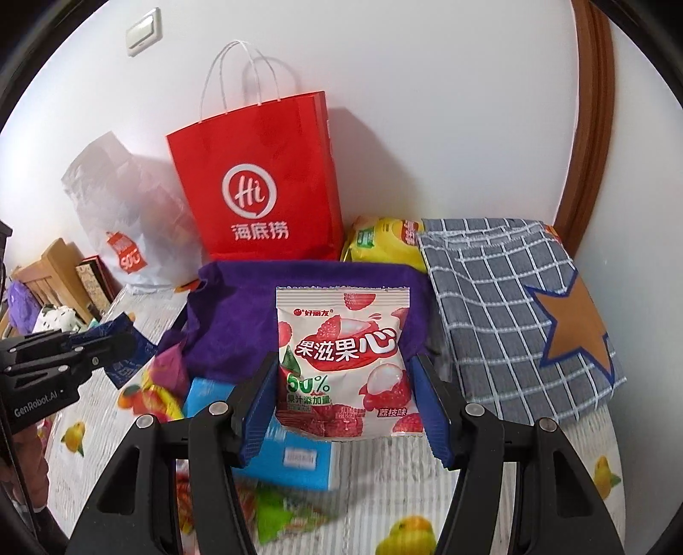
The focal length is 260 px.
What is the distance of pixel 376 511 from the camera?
0.176m

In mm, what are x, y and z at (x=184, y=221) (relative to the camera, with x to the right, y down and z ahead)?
(-286, -122, 390)

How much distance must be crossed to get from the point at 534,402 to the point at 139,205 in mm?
593

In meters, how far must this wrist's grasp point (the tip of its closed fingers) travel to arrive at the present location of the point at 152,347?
0.142

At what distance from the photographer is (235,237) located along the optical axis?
0.381m

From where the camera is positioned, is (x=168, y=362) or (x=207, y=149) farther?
(x=207, y=149)

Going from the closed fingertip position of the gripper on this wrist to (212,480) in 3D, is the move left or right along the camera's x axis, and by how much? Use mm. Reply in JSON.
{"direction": "left", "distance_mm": 34}

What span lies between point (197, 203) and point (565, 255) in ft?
1.915

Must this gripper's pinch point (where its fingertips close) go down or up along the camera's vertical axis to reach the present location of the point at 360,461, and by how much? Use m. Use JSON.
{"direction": "down", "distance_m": 0.128}

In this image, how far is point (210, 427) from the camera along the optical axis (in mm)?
63

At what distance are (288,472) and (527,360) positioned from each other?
27.6 cm

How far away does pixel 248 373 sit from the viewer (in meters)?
0.290

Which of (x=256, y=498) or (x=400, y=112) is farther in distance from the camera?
(x=400, y=112)

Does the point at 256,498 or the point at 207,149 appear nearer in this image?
the point at 256,498

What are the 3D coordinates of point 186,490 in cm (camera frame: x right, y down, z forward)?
(-13.8, 17.2, 14.5)

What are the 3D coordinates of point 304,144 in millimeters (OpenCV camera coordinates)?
(-50, -170, 271)

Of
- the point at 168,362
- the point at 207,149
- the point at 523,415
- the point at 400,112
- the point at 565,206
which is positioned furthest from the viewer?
the point at 565,206

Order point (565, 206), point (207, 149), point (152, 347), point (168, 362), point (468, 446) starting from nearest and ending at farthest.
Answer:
point (468, 446) < point (152, 347) < point (168, 362) < point (207, 149) < point (565, 206)

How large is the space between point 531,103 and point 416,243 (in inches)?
13.19

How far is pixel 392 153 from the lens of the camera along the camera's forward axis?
378 millimetres

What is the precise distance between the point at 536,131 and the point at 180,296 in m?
0.697

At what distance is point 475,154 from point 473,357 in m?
0.330

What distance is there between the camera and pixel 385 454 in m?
0.218

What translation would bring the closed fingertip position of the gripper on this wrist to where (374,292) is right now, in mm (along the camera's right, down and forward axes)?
(12, -36, 0)

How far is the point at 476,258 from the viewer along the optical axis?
361 mm

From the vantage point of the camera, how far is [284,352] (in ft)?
0.360

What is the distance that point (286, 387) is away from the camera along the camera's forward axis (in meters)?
0.102
